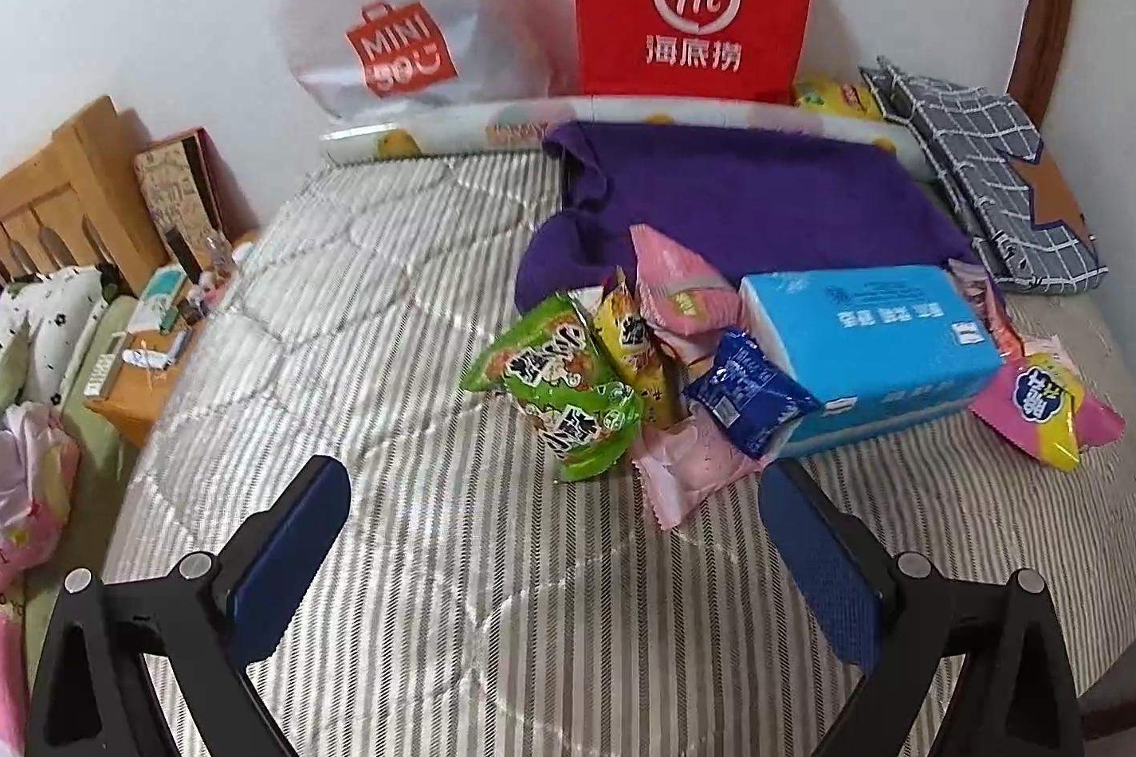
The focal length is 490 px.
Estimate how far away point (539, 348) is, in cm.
20.7
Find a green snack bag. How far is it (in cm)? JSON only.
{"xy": [563, 385], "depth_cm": 19.1}
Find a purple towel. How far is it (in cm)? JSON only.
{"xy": [738, 198], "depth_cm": 38.4}
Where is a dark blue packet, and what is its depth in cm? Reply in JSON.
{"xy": [750, 393], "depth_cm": 19.7}
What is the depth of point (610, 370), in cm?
21.5
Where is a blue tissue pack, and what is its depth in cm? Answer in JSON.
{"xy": [874, 353], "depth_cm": 20.1}
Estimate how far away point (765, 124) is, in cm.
40.6
